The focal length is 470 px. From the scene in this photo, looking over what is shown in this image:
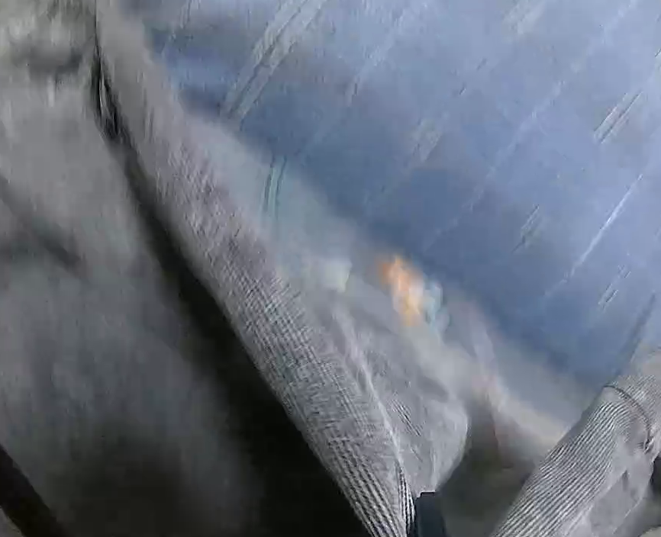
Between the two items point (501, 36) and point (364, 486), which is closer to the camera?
point (364, 486)

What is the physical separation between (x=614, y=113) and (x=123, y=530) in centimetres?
57.3

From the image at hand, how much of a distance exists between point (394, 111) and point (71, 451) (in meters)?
0.389

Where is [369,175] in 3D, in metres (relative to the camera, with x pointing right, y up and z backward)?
(0.037, 0.094, -0.460)

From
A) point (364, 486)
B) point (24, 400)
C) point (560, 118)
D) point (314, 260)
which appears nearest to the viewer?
point (364, 486)

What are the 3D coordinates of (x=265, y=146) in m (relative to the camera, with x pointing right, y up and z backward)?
(-0.063, 0.117, -0.435)

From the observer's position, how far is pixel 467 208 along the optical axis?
48.2cm

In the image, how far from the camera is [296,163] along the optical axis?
0.448 m

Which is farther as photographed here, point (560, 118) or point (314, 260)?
point (560, 118)

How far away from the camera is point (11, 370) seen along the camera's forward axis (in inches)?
5.53

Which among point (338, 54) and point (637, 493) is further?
point (338, 54)

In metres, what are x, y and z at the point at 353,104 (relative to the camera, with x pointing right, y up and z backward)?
(0.017, 0.155, -0.422)

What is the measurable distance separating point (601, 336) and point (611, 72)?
365 mm

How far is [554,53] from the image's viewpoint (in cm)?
41.7

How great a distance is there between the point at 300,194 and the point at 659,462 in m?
0.345

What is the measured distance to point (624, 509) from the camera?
15.5 cm

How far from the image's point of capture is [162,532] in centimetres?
13.5

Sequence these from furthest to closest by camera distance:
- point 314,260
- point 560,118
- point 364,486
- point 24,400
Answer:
point 560,118, point 314,260, point 24,400, point 364,486

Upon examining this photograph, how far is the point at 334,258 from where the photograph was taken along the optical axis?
37.2 cm

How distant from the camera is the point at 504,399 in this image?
0.398 metres

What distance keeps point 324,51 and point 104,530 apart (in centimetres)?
39.5

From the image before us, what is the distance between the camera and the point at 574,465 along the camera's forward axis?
15.2 centimetres

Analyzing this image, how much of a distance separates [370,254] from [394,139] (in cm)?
11.7
